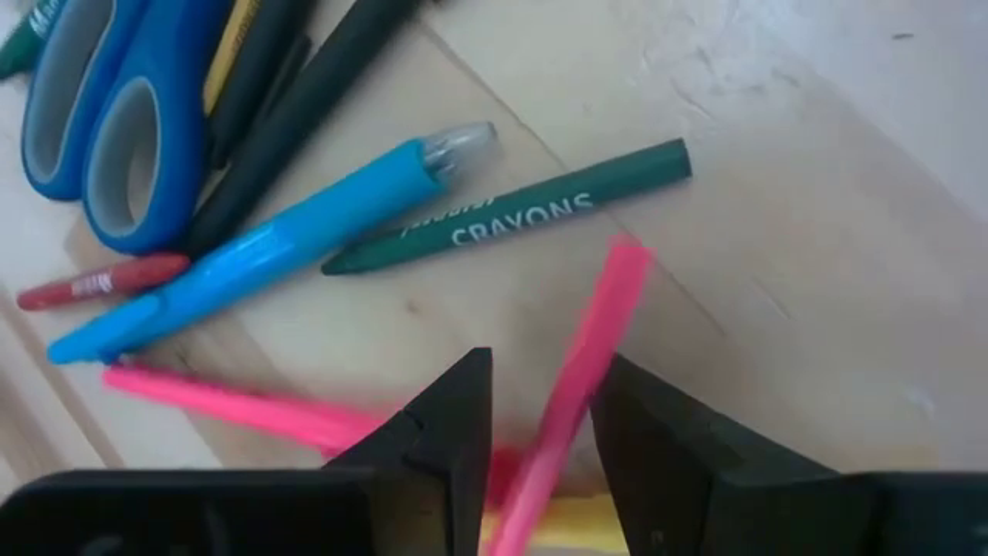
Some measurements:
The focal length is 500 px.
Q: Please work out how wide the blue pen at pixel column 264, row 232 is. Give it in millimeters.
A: Just about 14 millimeters.
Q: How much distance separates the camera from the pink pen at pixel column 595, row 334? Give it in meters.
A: Looks like 0.101 meters.
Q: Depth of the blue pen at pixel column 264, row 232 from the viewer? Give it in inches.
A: Estimated at 4.8 inches.
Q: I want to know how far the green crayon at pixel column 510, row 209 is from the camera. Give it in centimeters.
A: Estimated at 10.6 centimeters.
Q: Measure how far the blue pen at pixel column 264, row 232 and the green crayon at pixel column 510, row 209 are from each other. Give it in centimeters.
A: Approximately 6.1 centimeters.
